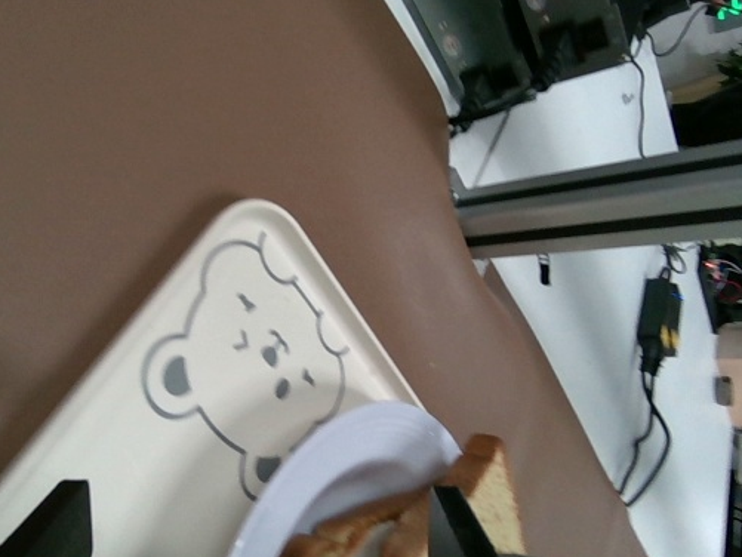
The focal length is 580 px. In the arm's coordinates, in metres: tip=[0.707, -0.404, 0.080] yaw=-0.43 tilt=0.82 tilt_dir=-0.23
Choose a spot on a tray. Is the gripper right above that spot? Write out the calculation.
Tray: at (117, 428)
Where the gripper would land: (114, 471)
Error right in the picture ≈ 0.001 m
Error up in the picture ≈ 0.016 m
Picture right, in the arm's axes = (cos(yaw), sin(yaw)) = (cos(-0.43), sin(-0.43)) = (0.909, -0.417)
Picture up, in the arm's axes = (-sin(yaw), cos(yaw)) = (0.417, 0.909)
Move = error right × picture right + error up × picture up = 0.001 × (0.909, -0.417) + 0.016 × (0.417, 0.909) = (0.008, 0.014) m
Goal = tip + move = (0.707, -0.404) + (0.008, 0.014) = (0.715, -0.390) m
Distance to move = √(0.008² + 0.014²) = 0.016 m
Lined up (within 0.02 m)? 0.016 < 0.02, so yes
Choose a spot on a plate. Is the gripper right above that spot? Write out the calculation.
Plate: at (368, 449)
Where the gripper would land: (114, 471)
Error right in the picture ≈ 0.123 m
Error up in the picture ≈ -0.007 m (as if seen from straight overhead; perspective puts the point's pixel above the landing spot)
Picture right, in the arm's axes = (cos(yaw), sin(yaw)) = (cos(-0.43), sin(-0.43)) = (0.909, -0.417)
Picture up, in the arm's axes = (-sin(yaw), cos(yaw)) = (0.417, 0.909)
Move = error right × picture right + error up × picture up = 0.123 × (0.909, -0.417) + (-0.007) × (0.417, 0.909) = (0.109, -0.058) m
Goal = tip + move = (0.707, -0.404) + (0.109, -0.058) = (0.816, -0.462) m
Distance to move = √(0.109² + (-0.058)²) = 0.123 m
Lined up (within 0.02 m)? 0.123 ≥ 0.02, so no
